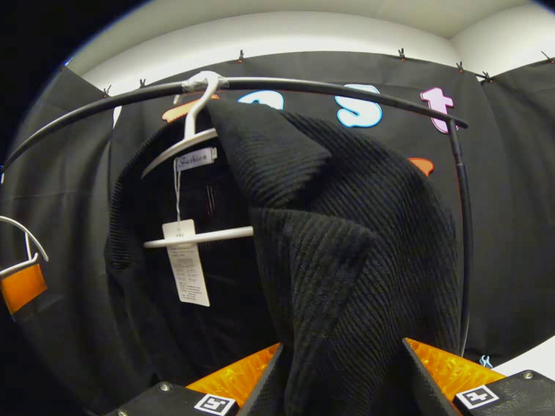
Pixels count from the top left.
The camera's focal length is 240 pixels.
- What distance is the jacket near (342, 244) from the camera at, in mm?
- Approximately 102 millimetres.
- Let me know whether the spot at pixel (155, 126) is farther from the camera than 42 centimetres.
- Yes.
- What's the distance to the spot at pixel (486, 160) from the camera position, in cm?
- It's 78.9 centimetres away.
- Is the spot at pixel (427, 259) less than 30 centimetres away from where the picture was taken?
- Yes.
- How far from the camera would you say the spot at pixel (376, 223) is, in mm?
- Approximately 131 millimetres.
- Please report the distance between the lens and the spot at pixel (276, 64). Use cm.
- The depth is 96.4 centimetres.
